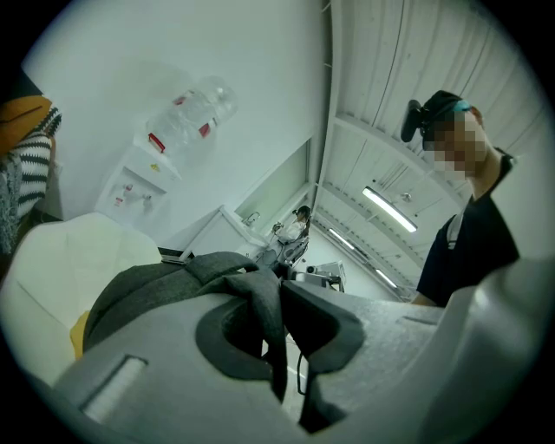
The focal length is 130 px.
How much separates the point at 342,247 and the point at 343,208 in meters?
1.932

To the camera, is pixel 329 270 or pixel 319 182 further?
pixel 319 182

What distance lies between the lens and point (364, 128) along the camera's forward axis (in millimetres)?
1340

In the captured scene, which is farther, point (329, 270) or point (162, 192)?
point (162, 192)

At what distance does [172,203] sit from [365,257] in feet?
17.740

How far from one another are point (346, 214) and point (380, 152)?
7.463 feet

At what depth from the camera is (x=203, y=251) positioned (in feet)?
4.108

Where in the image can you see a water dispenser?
(140, 181)

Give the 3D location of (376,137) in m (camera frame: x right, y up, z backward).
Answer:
(1.273, 1.046, -1.274)

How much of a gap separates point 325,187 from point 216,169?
109.29 inches

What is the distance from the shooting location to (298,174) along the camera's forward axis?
271.8cm

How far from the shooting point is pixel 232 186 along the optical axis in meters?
1.302

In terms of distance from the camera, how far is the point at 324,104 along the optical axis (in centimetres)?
143.9

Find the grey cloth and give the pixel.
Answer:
(155, 283)

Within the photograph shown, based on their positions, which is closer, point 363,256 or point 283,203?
point 283,203

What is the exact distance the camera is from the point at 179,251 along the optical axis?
1227 millimetres

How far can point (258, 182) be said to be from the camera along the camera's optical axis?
1598 mm

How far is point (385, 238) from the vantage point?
288.3 centimetres

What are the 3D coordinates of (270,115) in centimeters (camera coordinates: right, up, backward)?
(-5.7, 96.4, -103.5)
